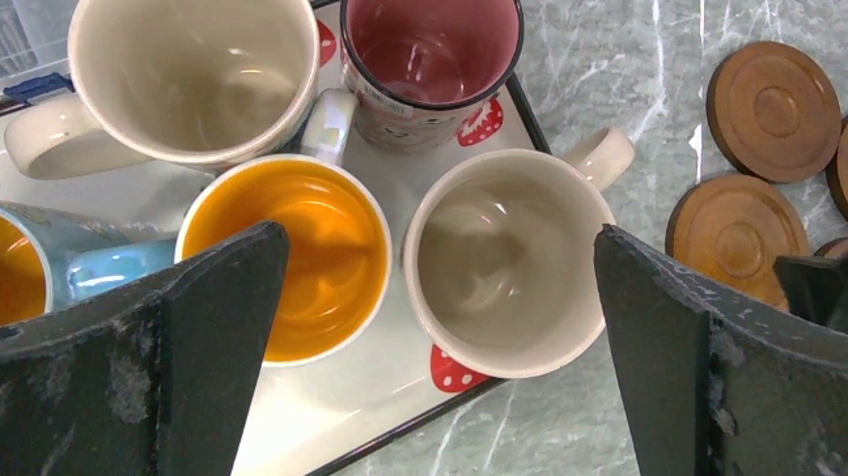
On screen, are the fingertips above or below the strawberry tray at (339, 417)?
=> above
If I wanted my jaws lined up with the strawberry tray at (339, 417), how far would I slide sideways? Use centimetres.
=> left by 6.6 cm
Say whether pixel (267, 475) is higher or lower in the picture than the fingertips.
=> lower
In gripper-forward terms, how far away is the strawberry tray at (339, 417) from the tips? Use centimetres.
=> 1.4 cm
